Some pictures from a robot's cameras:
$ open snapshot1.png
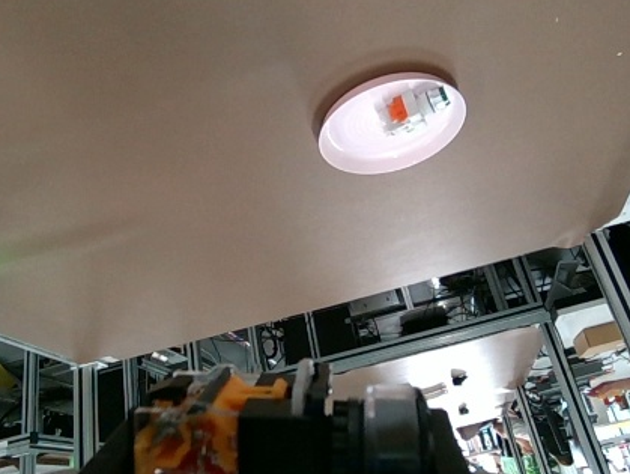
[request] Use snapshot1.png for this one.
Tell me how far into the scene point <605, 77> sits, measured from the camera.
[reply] about 70.7 centimeters
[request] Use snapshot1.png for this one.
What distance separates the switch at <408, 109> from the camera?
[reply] about 66.0 centimeters
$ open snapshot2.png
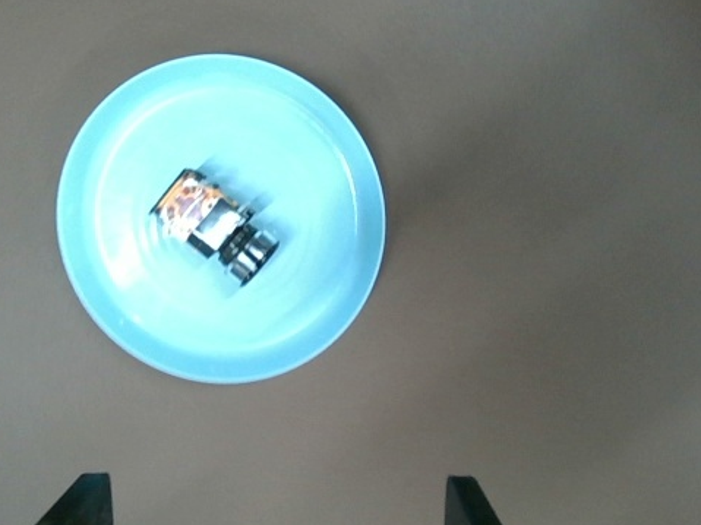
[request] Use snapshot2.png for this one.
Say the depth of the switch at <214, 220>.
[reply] about 30.7 centimeters
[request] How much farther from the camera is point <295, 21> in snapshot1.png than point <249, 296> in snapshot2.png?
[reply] 20.5 centimeters
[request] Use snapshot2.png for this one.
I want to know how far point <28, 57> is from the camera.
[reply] about 31.0 centimeters
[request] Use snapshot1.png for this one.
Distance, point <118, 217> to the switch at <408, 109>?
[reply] about 41.2 centimeters
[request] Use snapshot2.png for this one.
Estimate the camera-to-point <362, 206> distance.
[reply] about 33.3 centimeters
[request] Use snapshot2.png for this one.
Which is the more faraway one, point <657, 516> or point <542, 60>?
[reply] point <657, 516>
